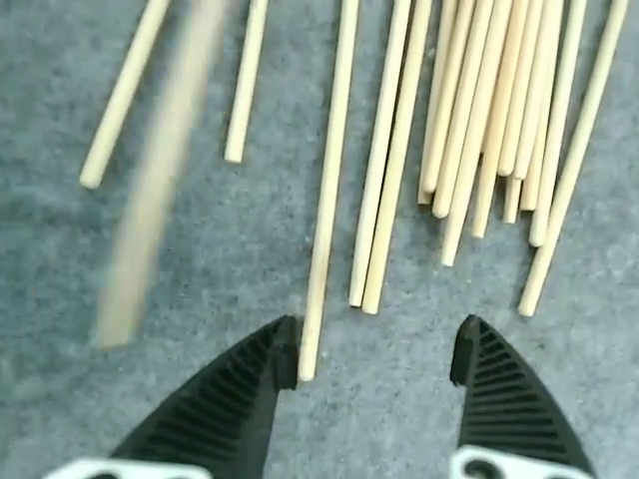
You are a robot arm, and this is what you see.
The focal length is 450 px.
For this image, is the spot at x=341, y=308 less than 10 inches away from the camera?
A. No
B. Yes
B. Yes

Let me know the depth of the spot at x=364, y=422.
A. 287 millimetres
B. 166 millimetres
B. 166 millimetres

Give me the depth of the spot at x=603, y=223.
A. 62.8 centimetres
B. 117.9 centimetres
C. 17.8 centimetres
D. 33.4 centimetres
C. 17.8 centimetres

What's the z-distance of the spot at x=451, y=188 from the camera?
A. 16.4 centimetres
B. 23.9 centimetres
A. 16.4 centimetres

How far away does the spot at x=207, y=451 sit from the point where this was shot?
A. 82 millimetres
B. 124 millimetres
A. 82 millimetres

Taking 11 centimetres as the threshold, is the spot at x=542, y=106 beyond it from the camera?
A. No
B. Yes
B. Yes

